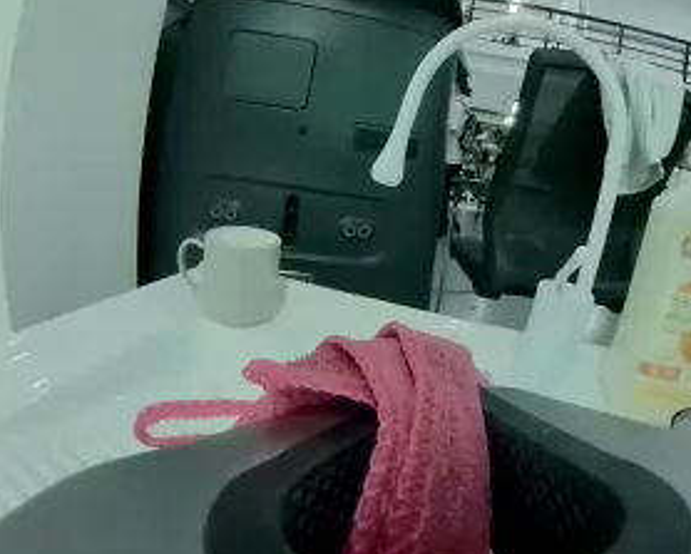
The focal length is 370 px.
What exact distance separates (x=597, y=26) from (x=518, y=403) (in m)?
6.316

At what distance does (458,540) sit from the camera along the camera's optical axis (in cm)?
8.1

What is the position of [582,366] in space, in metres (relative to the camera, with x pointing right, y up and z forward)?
(0.269, -0.115, 0.382)

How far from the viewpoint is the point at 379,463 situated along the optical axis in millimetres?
85

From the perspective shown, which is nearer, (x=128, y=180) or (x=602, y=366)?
(x=602, y=366)

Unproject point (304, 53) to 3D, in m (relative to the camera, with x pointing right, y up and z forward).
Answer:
(-0.086, 0.380, 0.588)

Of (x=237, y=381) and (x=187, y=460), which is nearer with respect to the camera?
(x=187, y=460)

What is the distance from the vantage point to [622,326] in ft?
1.081

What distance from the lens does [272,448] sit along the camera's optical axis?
0.262 ft

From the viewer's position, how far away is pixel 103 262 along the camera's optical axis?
0.606 metres

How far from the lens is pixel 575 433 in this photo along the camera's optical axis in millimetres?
72

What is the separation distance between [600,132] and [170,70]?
938 millimetres

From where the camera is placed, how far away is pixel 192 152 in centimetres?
65.9

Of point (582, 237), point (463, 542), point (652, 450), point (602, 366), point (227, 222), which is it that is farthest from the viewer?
point (582, 237)

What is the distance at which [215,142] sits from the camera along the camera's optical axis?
2.125ft

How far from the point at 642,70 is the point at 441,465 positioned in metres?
0.881

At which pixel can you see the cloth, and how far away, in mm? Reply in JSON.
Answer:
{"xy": [416, 445], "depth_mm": 85}

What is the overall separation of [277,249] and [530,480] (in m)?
0.396
